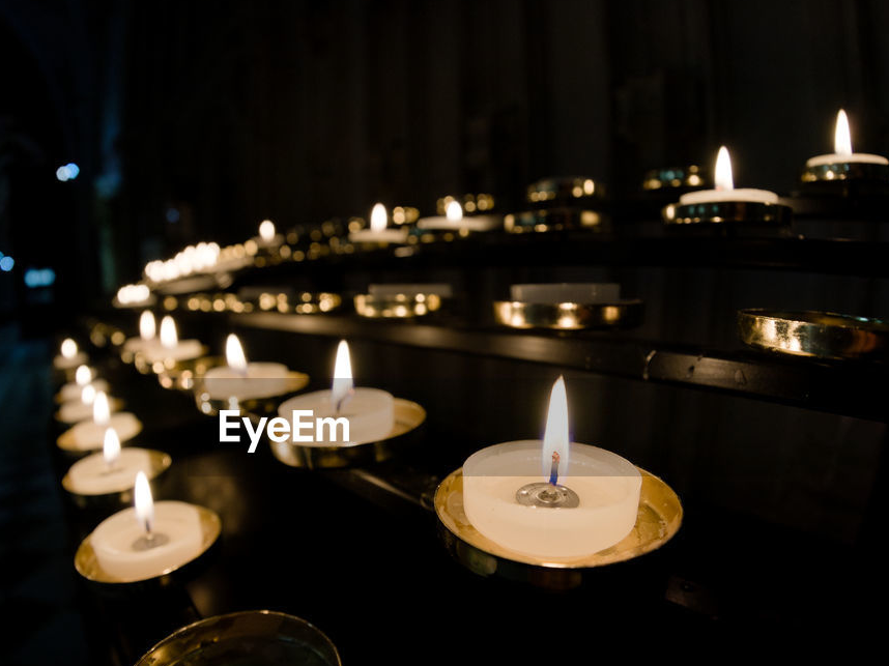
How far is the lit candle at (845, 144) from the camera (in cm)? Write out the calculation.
Opposite edges: (806, 162), (888, 162)
Physical span ≈ 2.9 cm
Span in pixels = 888 − 806 = 82 px
Focal length ≈ 960 px
Depth = focal length × physical span / span in pixels = 960 × 2.9 / 82 = 34.0 cm
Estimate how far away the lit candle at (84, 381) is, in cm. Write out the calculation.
Opposite edges: (56, 399), (106, 384)
Physical span ≈ 4.0 cm
Span in pixels = √((106 − 56)² + (399 − 384)²) = 52 px
Depth = focal length × physical span / span in pixels = 960 × 4.0 / 52 = 73.8 cm
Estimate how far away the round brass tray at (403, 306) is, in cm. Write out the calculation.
Opposite edges: (354, 306), (443, 304)
Physical span ≈ 3.7 cm
Span in pixels = √((443 − 354)² + (306 − 304)²) = 89 px
Depth = focal length × physical span / span in pixels = 960 × 3.7 / 89 = 39.9 cm
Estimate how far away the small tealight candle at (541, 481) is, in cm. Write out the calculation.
Opposite edges: (498, 546), (607, 450)
Physical span ≈ 4.0 cm
Span in pixels = √((607 − 498)² + (546 − 450)²) = 145 px
Depth = focal length × physical span / span in pixels = 960 × 4.0 / 145 = 26.5 cm
